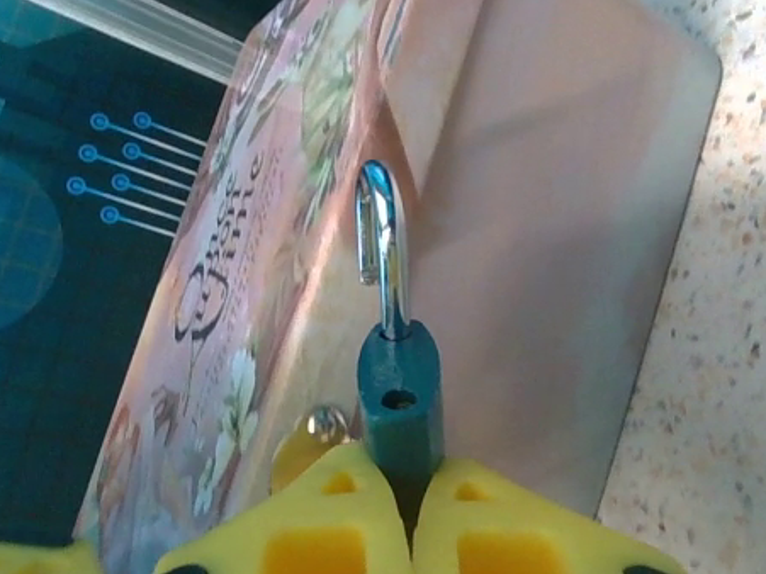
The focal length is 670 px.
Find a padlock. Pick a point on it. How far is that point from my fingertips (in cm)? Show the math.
Where the fingertips would meet: pixel (414, 494), depth ≈ 9.3 cm
Padlock: pixel (399, 359), depth ≈ 9.1 cm
Forward = object depth - fingertip depth = 9.1 - 9.3 = -0.2 cm
Right of the fingertips ≈ -0.2 cm
Down from the fingertips ≈ -1.9 cm
Distance = √(forward² + right² + down²) = √((-0.2)² + (-0.2)² + (-1.9)²) = 1.9 cm
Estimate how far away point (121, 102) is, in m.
0.71
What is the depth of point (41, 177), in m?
0.66
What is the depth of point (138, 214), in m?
0.70
